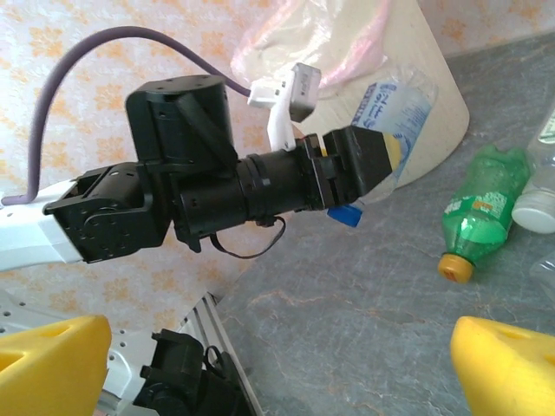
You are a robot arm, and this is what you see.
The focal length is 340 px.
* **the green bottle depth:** 331 mm.
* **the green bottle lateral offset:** Right by 193 mm.
